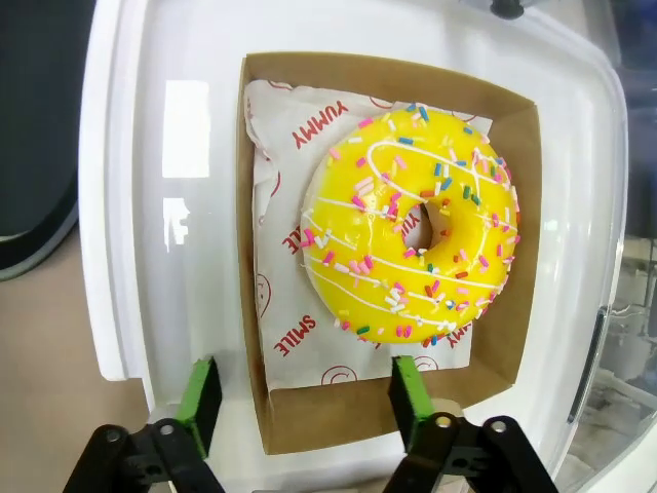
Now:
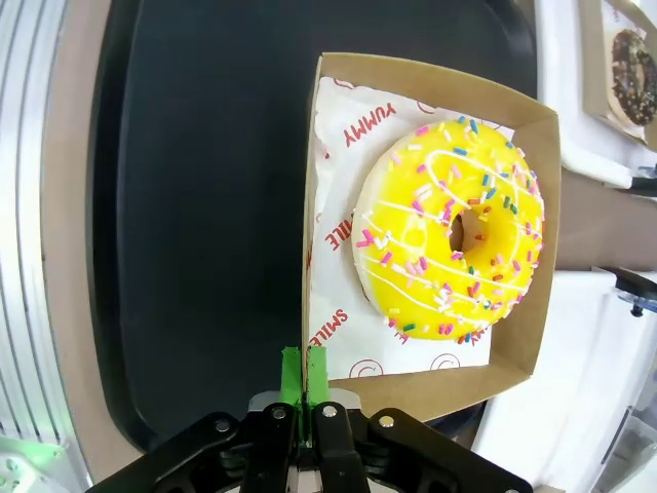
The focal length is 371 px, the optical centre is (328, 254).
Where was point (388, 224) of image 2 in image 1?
moved
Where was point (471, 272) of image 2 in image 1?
moved
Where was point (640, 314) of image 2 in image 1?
[513, 8]
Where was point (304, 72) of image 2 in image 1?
out of view
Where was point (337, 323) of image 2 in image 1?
moved
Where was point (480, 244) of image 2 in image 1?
moved
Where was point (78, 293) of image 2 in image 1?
out of view
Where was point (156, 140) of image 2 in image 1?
out of view
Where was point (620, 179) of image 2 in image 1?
out of view
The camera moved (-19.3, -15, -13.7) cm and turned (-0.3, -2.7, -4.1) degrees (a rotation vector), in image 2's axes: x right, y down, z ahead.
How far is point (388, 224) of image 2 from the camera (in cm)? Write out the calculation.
In image 1: it moved, so can't triangulate
Depth ≈ 12.3 cm
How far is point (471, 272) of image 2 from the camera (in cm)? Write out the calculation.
In image 1: it moved, so can't triangulate
Depth ≈ 13.0 cm
